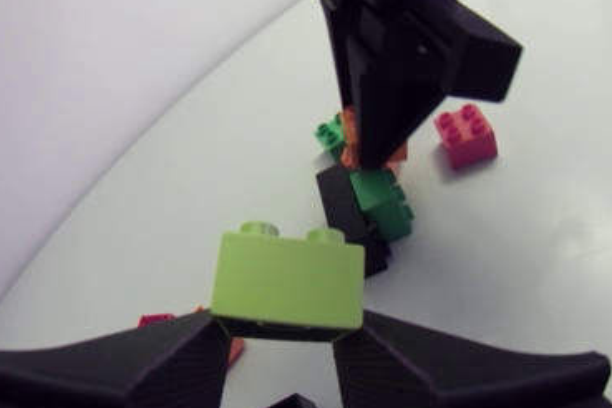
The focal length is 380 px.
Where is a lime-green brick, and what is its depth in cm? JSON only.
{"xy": [289, 281], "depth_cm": 8.1}
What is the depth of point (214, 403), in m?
0.088
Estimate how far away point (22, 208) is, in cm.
53.4
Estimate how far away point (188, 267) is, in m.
0.291
